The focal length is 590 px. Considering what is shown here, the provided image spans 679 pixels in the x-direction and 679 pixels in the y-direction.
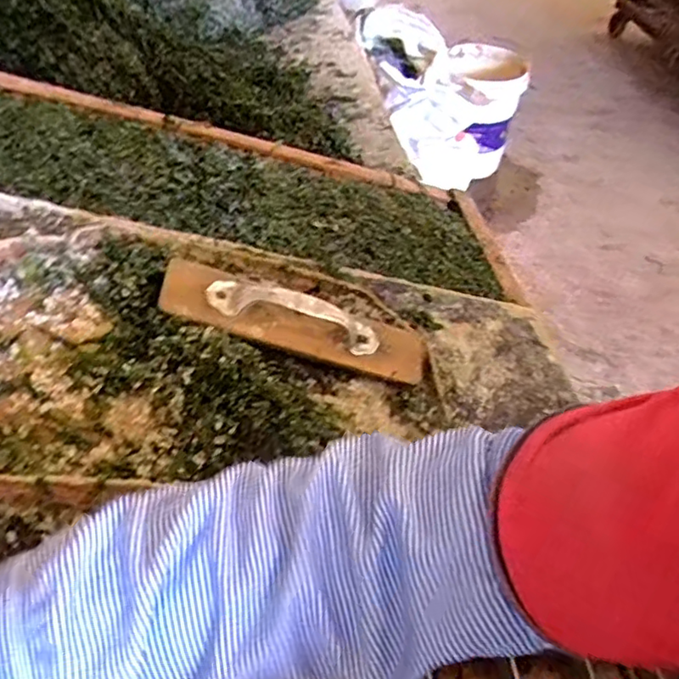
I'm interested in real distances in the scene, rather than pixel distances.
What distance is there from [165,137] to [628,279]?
1.896 meters

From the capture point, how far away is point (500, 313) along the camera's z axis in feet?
2.189

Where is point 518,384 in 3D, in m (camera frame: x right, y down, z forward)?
(0.179, 0.045, 0.591)

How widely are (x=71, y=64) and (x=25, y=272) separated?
0.573 metres

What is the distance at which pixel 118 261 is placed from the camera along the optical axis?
1.493 ft

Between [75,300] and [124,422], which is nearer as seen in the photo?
[124,422]

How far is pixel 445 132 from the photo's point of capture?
167.5cm

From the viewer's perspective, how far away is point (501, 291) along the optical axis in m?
0.751

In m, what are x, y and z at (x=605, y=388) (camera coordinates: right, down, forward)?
(0.791, 0.145, 1.758)

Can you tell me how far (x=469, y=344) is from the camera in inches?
23.88

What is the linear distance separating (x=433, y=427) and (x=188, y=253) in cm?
25.2

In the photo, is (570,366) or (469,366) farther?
(570,366)

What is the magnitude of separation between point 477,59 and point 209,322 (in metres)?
2.523

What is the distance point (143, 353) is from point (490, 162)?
93.72 inches

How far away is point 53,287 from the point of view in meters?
0.438

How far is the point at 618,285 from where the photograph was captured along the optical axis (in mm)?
2059

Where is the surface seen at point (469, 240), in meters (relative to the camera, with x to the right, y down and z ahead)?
(0.185, -0.140, 0.840)

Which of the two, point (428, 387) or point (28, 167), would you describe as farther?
point (28, 167)

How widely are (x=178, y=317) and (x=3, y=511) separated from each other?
16.8 cm

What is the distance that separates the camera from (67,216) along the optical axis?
0.504 m

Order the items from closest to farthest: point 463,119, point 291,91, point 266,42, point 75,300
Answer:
1. point 75,300
2. point 291,91
3. point 266,42
4. point 463,119

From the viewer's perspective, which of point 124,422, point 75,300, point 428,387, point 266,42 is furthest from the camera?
point 266,42

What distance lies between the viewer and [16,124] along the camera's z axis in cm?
61.9
